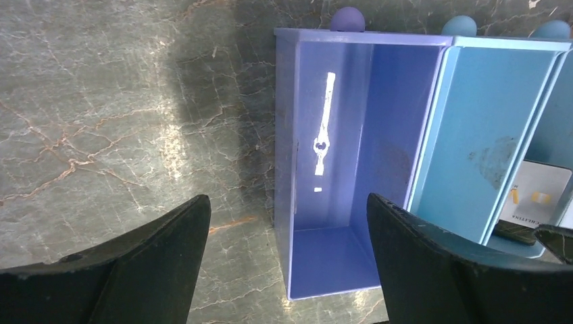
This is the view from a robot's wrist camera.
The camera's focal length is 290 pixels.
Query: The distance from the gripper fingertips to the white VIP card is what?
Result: 21.0 centimeters
